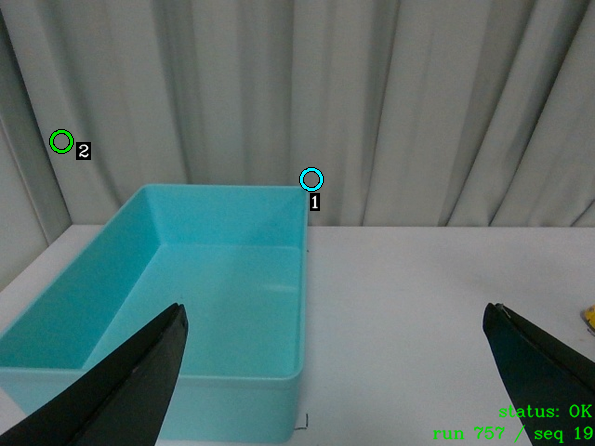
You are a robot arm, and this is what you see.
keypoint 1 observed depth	59 cm.
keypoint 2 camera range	55 cm.
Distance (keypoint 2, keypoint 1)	38 cm.
